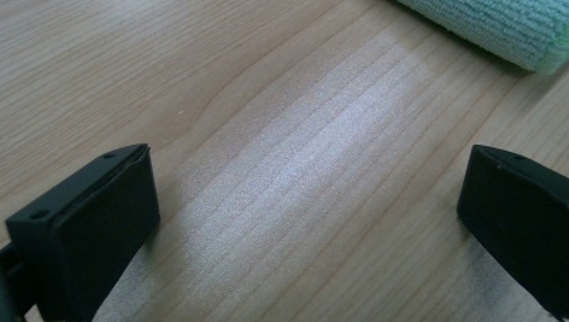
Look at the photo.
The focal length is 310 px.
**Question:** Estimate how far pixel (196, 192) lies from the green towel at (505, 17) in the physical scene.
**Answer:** My estimate is 11.9 centimetres.

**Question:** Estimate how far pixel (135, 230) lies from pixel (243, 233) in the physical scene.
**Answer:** My estimate is 3.1 centimetres.

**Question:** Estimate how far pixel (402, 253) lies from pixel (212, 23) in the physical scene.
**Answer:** My estimate is 11.2 centimetres.

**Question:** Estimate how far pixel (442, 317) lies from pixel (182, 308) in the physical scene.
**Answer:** My estimate is 7.3 centimetres.

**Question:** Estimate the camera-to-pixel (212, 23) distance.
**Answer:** It's about 12.7 centimetres away.

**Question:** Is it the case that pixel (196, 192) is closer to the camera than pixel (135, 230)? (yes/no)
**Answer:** no

